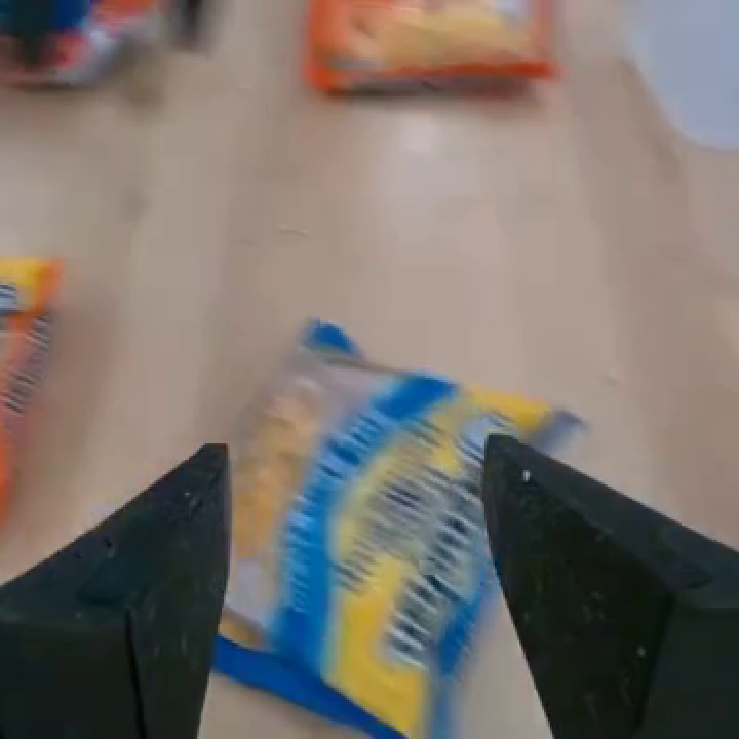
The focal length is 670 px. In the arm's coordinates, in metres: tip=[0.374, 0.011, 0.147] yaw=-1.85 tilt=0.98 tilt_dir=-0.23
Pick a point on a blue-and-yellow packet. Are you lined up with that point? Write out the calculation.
Blue-and-yellow packet: at (362, 584)
Going straight down, the gripper lands at: (351, 649)
Error right in the image ≈ 0.004 m
Error up in the image ≈ 0.020 m
Image right, in the arm's axes = (cos(yaw), sin(yaw)) = (cos(-1.85), sin(-1.85)) = (-0.276, -0.961)
Image up, in the arm's axes = (-sin(yaw), cos(yaw)) = (0.961, -0.276)
Move = error right * image right + error up * image up = 0.004 * (-0.276, -0.961) + 0.020 * (0.961, -0.276) = (0.018, -0.009) m
Goal = tip + move = (0.374, 0.011) + (0.018, -0.009) = (0.392, 0.002) m
Length of the move = sqrt(0.018^2 + (-0.009)^2) = 0.02012 m
Lined up (within 0.02 m)? 0.02012 >= 0.02, so no
